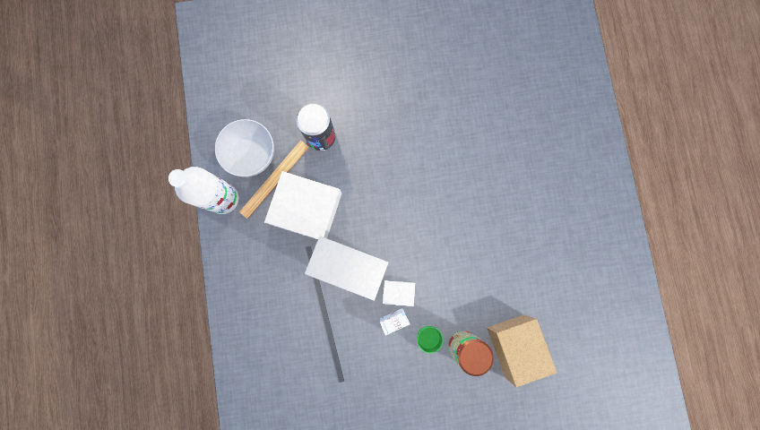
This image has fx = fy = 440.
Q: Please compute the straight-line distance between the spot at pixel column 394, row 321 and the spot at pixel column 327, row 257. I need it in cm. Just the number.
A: 22.2
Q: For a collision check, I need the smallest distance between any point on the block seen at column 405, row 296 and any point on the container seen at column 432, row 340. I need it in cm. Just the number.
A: 4.8
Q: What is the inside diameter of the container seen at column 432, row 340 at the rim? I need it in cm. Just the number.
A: 5.0
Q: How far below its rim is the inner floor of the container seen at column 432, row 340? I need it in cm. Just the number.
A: 2.6
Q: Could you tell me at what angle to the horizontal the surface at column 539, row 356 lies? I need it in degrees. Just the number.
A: 0
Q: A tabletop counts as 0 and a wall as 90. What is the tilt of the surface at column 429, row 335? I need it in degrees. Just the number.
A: 0
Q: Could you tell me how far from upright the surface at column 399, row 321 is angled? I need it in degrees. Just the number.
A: 89
